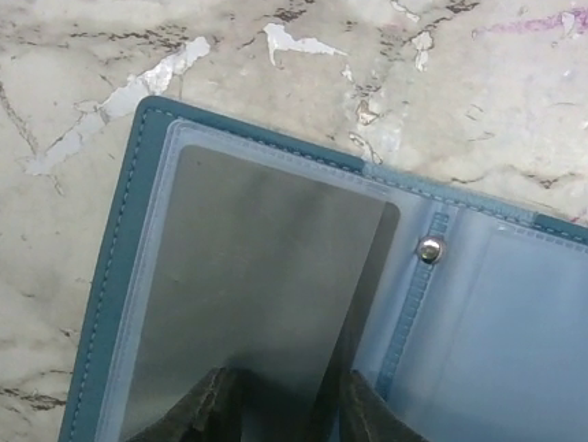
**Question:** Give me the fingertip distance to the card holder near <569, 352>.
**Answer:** Distance is 6.9 cm.

